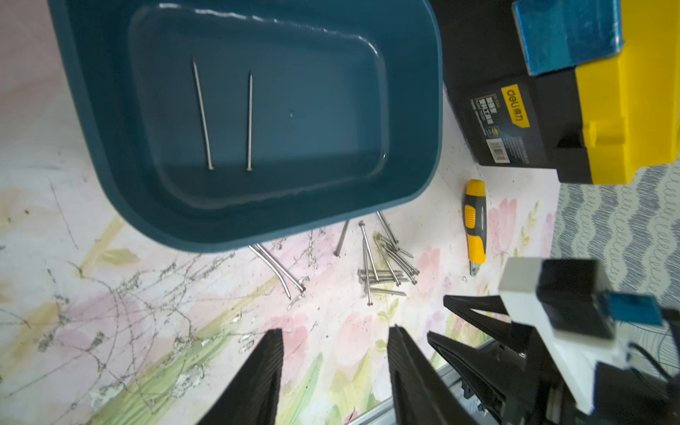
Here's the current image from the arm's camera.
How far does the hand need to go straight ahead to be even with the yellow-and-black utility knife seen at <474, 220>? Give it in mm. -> 248
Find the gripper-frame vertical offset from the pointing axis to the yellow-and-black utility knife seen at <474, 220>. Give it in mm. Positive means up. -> -90
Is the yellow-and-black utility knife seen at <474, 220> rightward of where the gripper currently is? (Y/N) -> Y
